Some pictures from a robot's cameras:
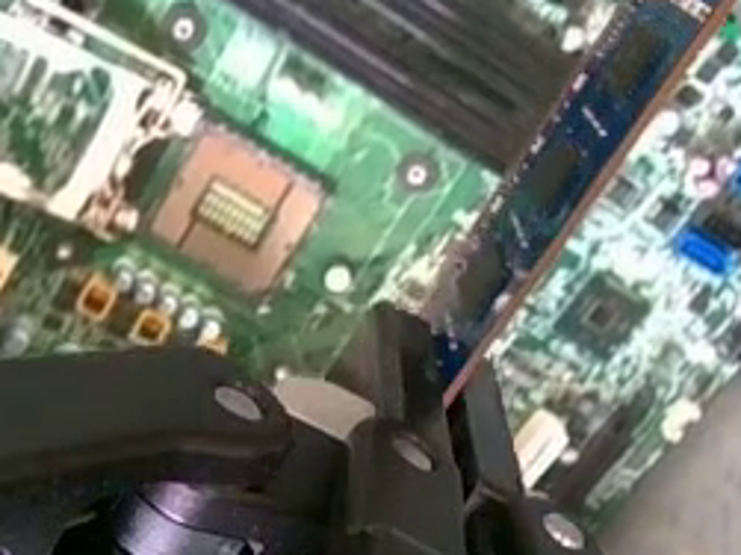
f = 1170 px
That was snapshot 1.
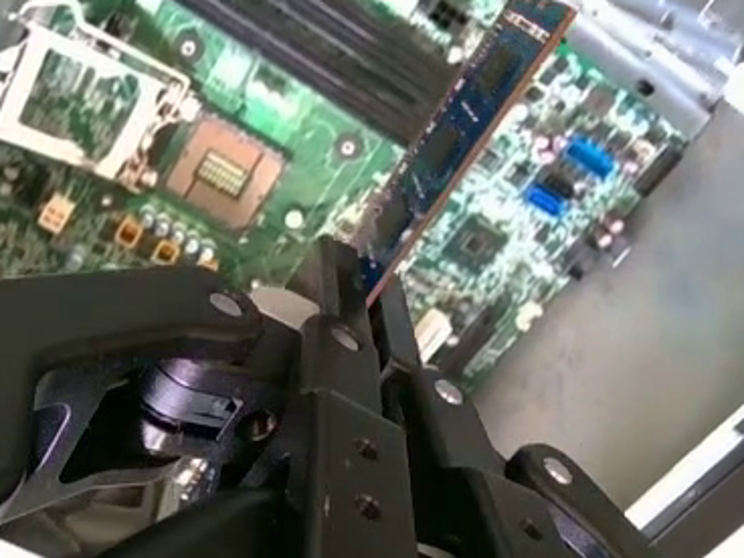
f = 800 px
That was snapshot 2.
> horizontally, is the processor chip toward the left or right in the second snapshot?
left
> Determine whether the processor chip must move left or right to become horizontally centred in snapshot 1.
right
